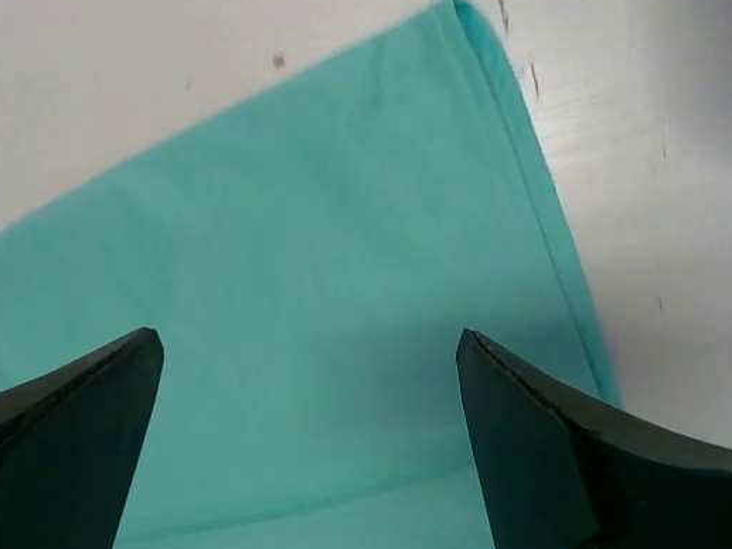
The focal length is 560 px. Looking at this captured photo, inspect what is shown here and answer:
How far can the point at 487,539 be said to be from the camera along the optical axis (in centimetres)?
28.4

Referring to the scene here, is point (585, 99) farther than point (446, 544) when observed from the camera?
No

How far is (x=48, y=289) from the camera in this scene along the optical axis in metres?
0.344

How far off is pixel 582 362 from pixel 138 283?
24.8 cm

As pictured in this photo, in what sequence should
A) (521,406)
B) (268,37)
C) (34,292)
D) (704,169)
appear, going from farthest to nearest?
1. (34,292)
2. (268,37)
3. (704,169)
4. (521,406)

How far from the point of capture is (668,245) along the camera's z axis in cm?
24.7

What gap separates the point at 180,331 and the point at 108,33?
178mm

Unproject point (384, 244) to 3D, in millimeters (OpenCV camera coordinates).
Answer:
(9, -15, 281)

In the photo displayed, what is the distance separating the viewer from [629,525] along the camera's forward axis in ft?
0.223

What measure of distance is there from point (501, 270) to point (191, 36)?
20.7 centimetres

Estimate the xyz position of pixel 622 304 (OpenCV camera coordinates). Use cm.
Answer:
(11.5, 1.4, 25.4)

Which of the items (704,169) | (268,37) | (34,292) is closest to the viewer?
(704,169)

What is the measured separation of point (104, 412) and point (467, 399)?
3.44 inches

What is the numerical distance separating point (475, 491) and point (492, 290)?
104 millimetres

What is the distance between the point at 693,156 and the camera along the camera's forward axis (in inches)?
9.47

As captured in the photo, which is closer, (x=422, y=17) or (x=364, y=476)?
(x=422, y=17)

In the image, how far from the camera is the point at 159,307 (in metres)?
0.323

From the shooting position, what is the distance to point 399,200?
0.907 ft

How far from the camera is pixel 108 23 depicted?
0.310m

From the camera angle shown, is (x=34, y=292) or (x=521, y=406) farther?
(x=34, y=292)

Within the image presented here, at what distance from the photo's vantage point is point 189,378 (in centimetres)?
32.2

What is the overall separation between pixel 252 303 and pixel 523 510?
8.79 inches

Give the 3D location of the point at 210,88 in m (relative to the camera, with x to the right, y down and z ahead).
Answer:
(-0.085, -0.101, 0.298)
